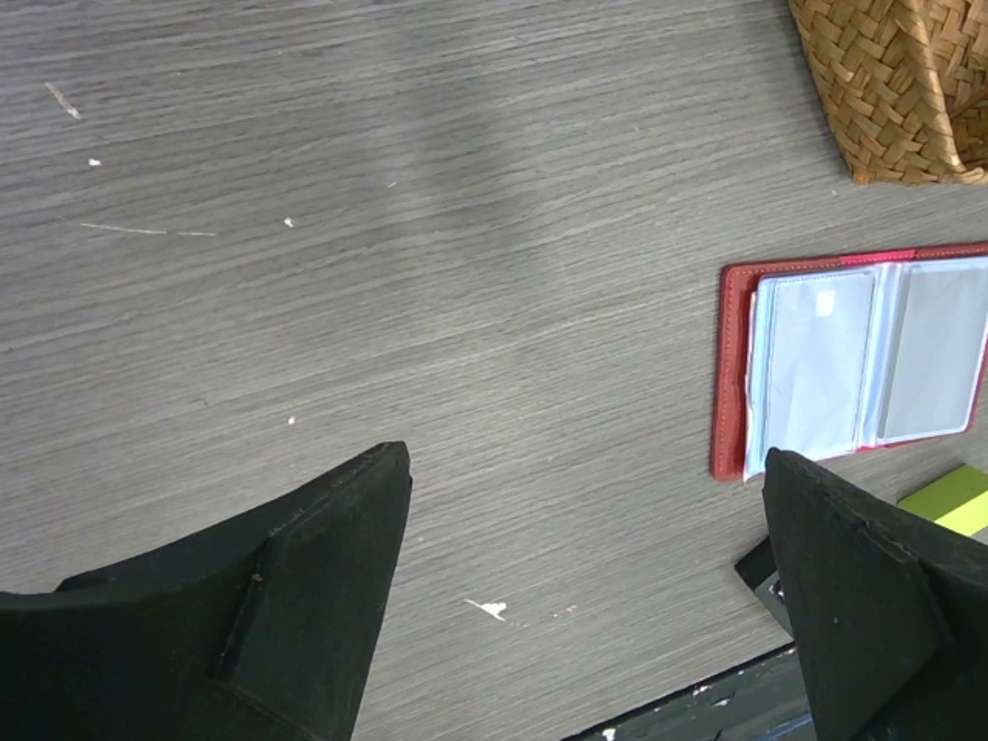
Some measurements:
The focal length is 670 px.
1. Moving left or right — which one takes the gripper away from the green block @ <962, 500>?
Left
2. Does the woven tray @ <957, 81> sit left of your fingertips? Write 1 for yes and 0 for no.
0
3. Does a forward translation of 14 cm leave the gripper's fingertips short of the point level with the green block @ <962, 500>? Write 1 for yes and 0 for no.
0
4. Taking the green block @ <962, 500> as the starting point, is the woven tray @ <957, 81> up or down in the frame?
Up
